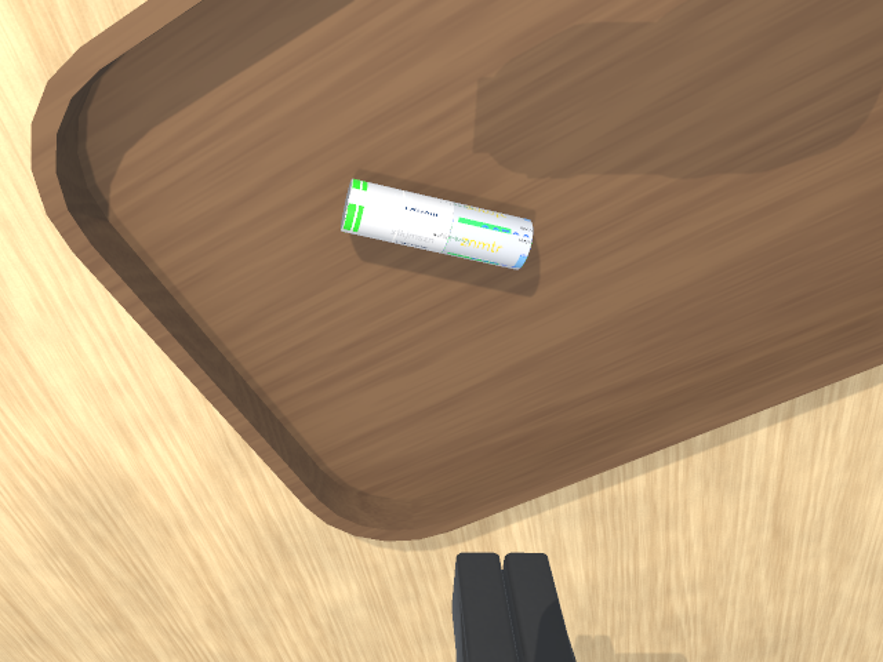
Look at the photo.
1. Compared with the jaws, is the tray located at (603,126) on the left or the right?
Right
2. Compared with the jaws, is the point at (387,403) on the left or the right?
Left
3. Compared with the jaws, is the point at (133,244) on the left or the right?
Left
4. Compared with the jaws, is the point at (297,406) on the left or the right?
Left
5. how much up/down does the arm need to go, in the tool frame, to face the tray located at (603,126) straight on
Up 29 mm
